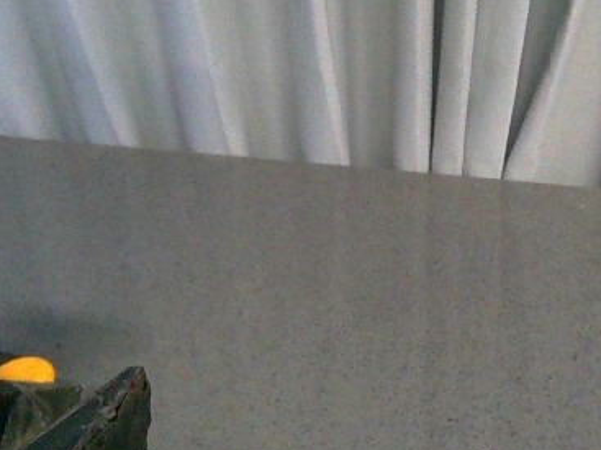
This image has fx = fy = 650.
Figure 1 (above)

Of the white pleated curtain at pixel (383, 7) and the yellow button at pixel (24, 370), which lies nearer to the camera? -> The yellow button.
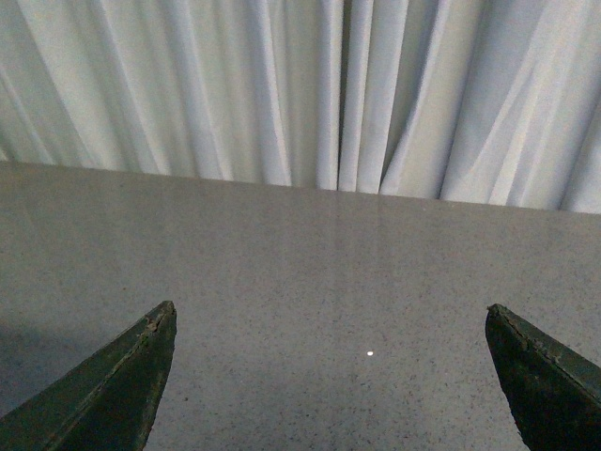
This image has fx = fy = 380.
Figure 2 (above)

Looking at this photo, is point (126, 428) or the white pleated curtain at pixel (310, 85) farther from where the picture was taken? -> The white pleated curtain at pixel (310, 85).
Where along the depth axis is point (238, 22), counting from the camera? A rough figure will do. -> Approx. 572 mm.
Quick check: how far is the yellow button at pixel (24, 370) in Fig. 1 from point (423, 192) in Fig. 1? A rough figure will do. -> Approx. 404 mm.
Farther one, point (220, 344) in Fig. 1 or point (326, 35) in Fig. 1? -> Point (326, 35) in Fig. 1.
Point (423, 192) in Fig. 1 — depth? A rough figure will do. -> Approx. 633 mm.
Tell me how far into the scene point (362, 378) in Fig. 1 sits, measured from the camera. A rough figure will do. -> Approx. 421 mm.
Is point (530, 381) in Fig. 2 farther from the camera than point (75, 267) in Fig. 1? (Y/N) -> N.
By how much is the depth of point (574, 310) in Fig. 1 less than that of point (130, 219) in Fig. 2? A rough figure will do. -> 150 mm.
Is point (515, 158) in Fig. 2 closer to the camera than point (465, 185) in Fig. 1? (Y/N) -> Y.
